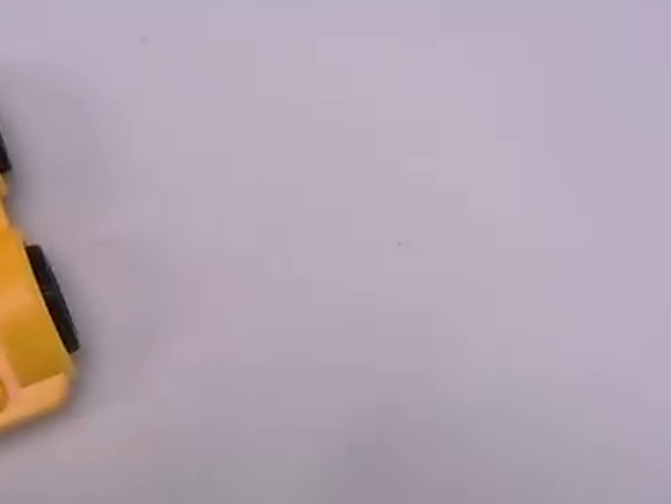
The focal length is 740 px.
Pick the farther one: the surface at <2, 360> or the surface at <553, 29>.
The surface at <553, 29>
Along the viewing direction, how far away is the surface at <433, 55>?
About 223 millimeters
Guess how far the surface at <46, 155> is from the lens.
About 189 millimeters
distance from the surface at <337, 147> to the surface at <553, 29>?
About 83 millimeters
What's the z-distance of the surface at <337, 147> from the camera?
About 208 millimeters
